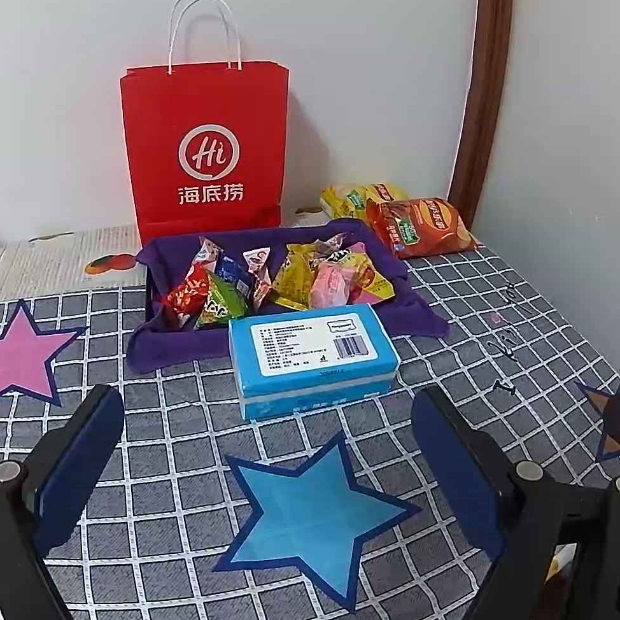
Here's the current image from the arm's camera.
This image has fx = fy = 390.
**Question:** Would taping a card over the left half of the image leave the red paper bag at x=205, y=128 mostly uncovered?
**Answer:** no

**Question:** Would a gripper entering from the left border of the photo reach the purple cloth-lined tray at x=155, y=347 sooner than one entering from the right border?
**Answer:** yes

